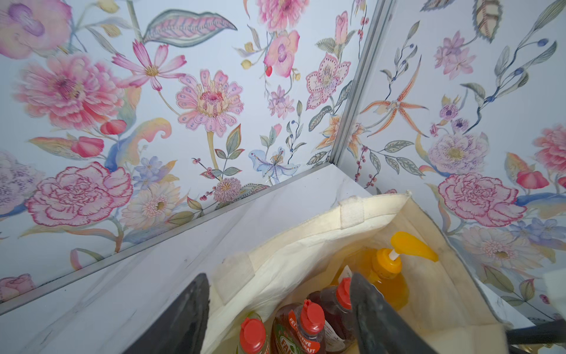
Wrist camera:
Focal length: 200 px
| camera range to the spot at pixel (x=116, y=272) (centimetres) | 43.6 |
| the orange pump bottle at (x=389, y=276) camera distance (centimetres) | 27.7 |
| the spot at pixel (x=155, y=80) z distance from camera (centimetres) | 34.9 |
| lens-to-spot at pixel (x=72, y=76) distance (centimetres) | 28.7 |
| the spot at pixel (x=428, y=228) distance from lens (centimetres) | 24.8 |
| which nearer the spot at pixel (x=127, y=47) or the spot at pixel (x=282, y=170) | spot at pixel (x=127, y=47) |
